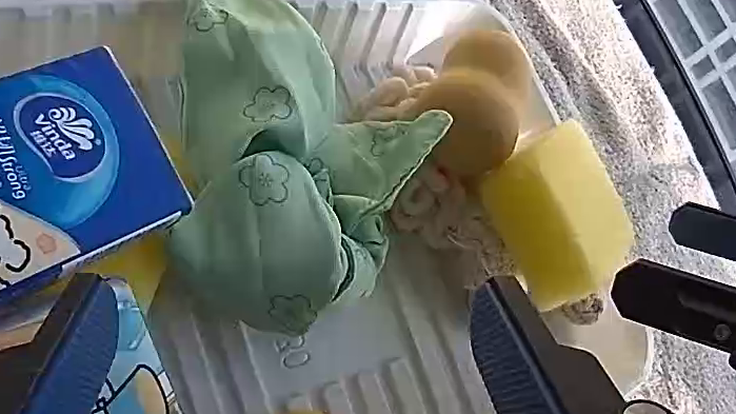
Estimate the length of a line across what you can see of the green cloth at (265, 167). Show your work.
Real size ≈ 8.6 cm
Opposite edges: (204, 300), (323, 45)
Apparent size = √((323 - 204)² + (300 - 45)²) = 281 px
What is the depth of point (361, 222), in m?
0.205
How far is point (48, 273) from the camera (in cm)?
13.9
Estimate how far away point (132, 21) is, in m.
0.218
